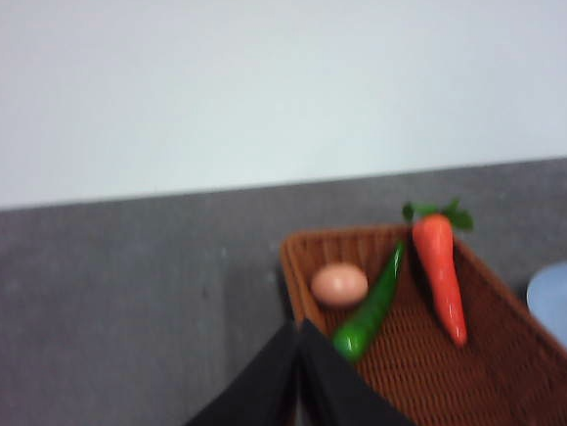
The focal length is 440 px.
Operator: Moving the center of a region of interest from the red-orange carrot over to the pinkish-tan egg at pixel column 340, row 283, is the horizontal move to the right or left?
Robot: Left
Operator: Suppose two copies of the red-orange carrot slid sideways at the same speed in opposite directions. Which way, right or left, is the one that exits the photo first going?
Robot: Right
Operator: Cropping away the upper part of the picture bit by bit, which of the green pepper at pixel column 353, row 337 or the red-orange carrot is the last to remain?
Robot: The green pepper
